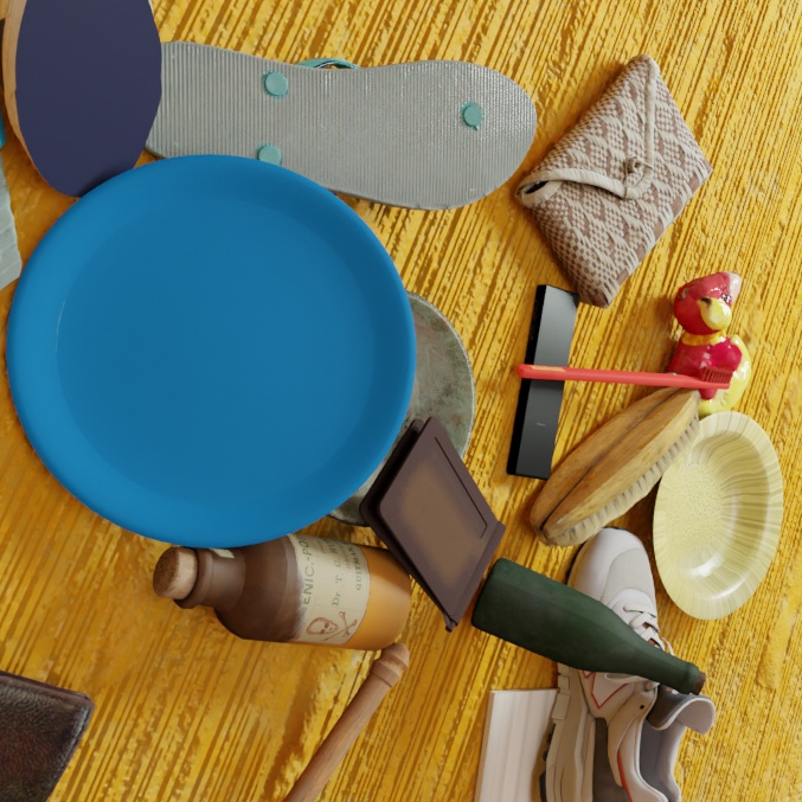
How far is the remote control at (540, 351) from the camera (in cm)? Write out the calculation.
Edges: (558, 287), (526, 477)
Physical span across the view ≈ 15.0 cm
Apparent span = √((558 - 526)² + (477 - 287)²) = 193 px
Focal length ≈ 1090 px
Depth = focal length × physical span / apparent span = 1090 × 15.0 / 193 = 84.7 cm
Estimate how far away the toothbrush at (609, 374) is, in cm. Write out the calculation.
Edges: (516, 373), (730, 380)
Physical span across the view ≈ 17.2 cm
Apparent span = √((730 - 516)² + (380 - 373)²) = 214 px
Depth = focal length × physical span / apparent span = 1090 × 17.2 / 214 = 87.6 cm
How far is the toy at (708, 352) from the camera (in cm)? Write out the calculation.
Edges: (699, 277), (715, 412)
Physical span across the view ≈ 11.9 cm
Apparent span = √((715 - 699)² + (412 - 277)²) = 136 px
Depth = focal length × physical span / apparent span = 1090 × 11.9 / 136 = 95.4 cm
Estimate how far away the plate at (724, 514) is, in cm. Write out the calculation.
Edges: (716, 413), (716, 619)
Physical span across the view ≈ 18.5 cm
Apparent span = 619 - 413 = 206 px
Depth = focal length × physical span / apparent span = 1090 × 18.5 / 206 = 97.9 cm
